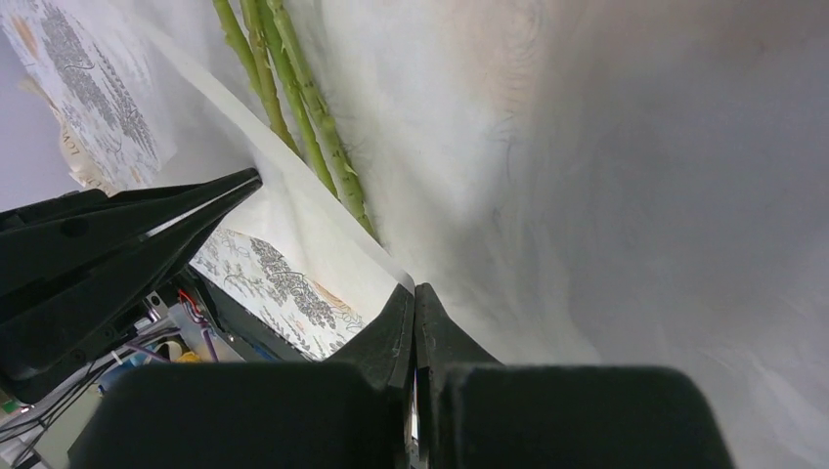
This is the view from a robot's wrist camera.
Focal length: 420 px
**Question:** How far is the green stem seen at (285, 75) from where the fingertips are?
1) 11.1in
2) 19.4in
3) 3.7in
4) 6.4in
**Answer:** 3) 3.7in

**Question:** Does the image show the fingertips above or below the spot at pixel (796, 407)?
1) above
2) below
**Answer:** 1) above

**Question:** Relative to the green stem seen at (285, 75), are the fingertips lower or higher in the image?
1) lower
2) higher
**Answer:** 1) lower

